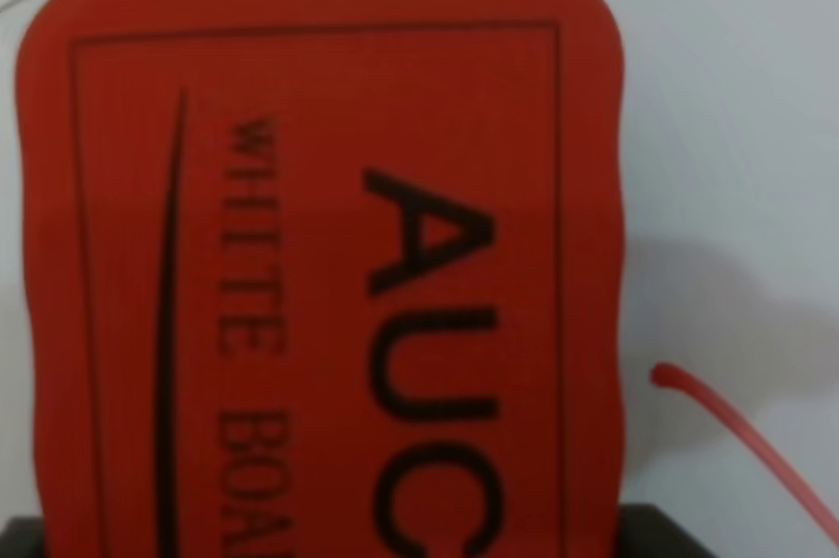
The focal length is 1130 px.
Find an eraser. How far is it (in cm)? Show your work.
Position in the image: (318, 319)
Edge pixels: (32, 341), (617, 341)
Size in the image = 617 - 32 = 585 px
Real size: about 5.1 cm
Depth = focal length * real size / size in the image = 1130 * 5.1 / 585 = 9.9 cm
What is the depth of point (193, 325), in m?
0.10
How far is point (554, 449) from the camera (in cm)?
9.9
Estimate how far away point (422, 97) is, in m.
0.10
